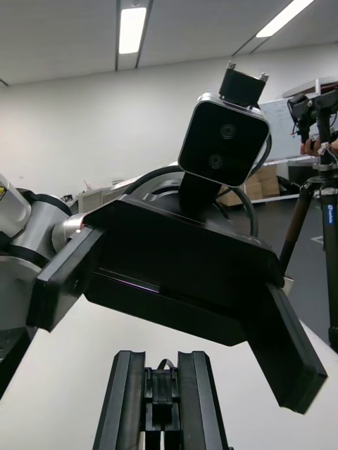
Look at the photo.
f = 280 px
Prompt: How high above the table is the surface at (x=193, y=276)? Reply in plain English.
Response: Relative to the table, the height of the surface at (x=193, y=276) is 38.6 cm.

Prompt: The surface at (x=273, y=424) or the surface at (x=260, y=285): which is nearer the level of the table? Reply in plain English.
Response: The one that's lower is the surface at (x=273, y=424).

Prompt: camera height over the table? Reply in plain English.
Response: The camera is 44.8 cm above the table.

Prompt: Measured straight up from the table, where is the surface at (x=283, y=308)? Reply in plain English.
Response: The surface at (x=283, y=308) is 37.6 cm above the table.

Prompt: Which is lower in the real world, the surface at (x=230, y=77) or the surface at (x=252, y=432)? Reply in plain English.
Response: Of the surface at (x=230, y=77) and the surface at (x=252, y=432), the surface at (x=252, y=432) is lower.

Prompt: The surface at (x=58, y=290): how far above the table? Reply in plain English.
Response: Measured up from the table, the surface at (x=58, y=290) is at 41.3 cm.

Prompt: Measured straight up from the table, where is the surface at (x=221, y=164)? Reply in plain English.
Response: Measured up from the table, the surface at (x=221, y=164) is at 44.0 cm.

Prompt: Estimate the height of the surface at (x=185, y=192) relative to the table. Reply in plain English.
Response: Measured up from the table, the surface at (x=185, y=192) is at 42.4 cm.

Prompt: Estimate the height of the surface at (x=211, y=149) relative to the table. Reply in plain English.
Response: The surface at (x=211, y=149) is 44.8 cm above the table.

